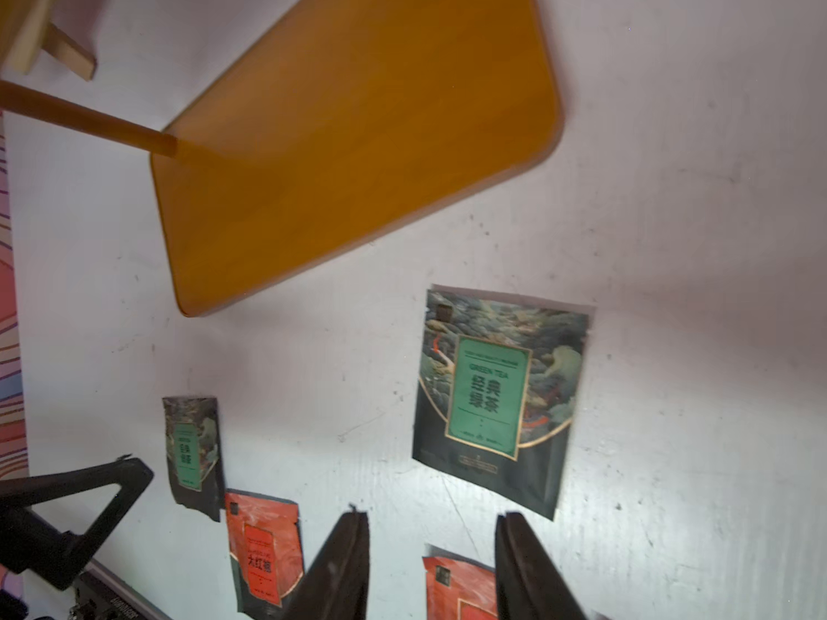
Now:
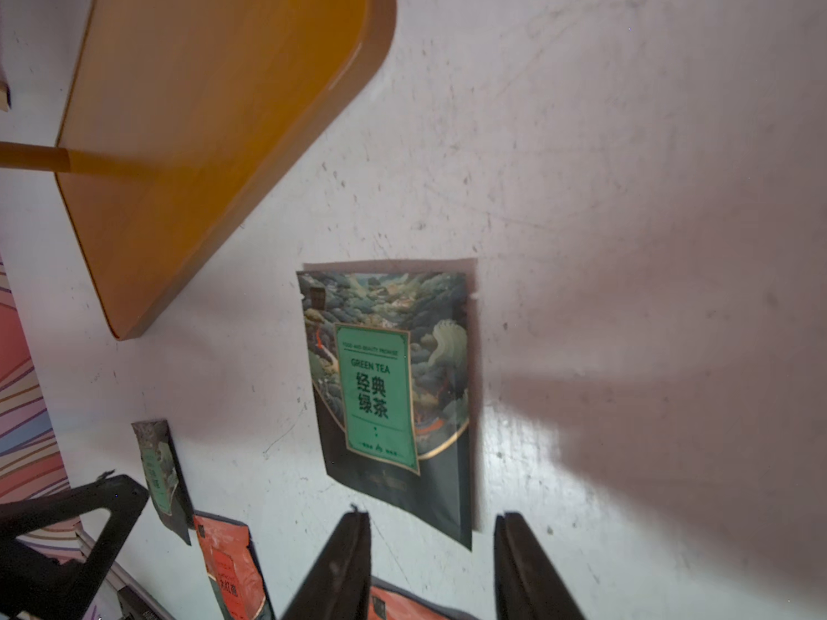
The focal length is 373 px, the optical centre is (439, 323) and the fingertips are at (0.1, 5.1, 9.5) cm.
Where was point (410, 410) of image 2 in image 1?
[520, 408]
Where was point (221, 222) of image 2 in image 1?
[359, 238]
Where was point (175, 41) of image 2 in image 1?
[352, 95]
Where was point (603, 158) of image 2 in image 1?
[702, 262]
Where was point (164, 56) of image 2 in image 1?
[335, 101]
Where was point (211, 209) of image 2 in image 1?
[352, 226]
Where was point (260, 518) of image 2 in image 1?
[317, 496]
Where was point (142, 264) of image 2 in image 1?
[247, 254]
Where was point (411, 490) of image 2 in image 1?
[501, 473]
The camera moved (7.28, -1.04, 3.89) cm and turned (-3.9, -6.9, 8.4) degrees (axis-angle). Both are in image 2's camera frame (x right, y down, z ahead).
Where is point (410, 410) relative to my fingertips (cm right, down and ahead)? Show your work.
In image 1: (520, 408)
Lens distortion: small
With the camera's turn undone = (520, 408) rotated by (3.9, 6.9, -8.4) degrees = (577, 368)
Parallax in x = 577 - 410 = 167 px
Pixels from centre = 577 - 439 = 138 px
Depth = (focal length * move right - pixels from centre * move ahead) / parallax = (373 * 7.28 - 138 * 3.89) / 167 = (2715.44 - 536.82) / 167 = 2178.62 / 167 = 13.0 cm
Right of the camera ~ -1.0 cm
Down from the camera ~ 2.8 cm
Offset = (right, down, depth) - fingertips = (-1.0, 2.8, 13.0) - (0.1, 5.1, 9.5) = (-1.1, -2.3, 3.5) cm
Between the fingers? no
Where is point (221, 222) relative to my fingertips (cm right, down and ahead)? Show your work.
In image 1: (359, 238)
Lens distortion: small
With the camera's turn undone = (359, 238) rotated by (3.9, 6.9, -8.4) degrees = (391, 222)
Parallax in x = 391 - 221 = 170 px
Pixels from centre = 391 - 439 = -48 px
Depth = (focal length * move right - pixels from centre * move ahead) / parallax = (373 * 7.28 - (-48) * 3.89) / 170 = (2715.44 - (-186.72)) / 170 = 2902.16 / 170 = 17.1 cm
Right of the camera ~ -10.0 cm
Down from the camera ~ -4.3 cm
Offset = (right, down, depth) - fingertips = (-10.0, -4.3, 17.1) - (0.1, 5.1, 9.5) = (-10.1, -9.4, 7.6) cm
Between the fingers? no
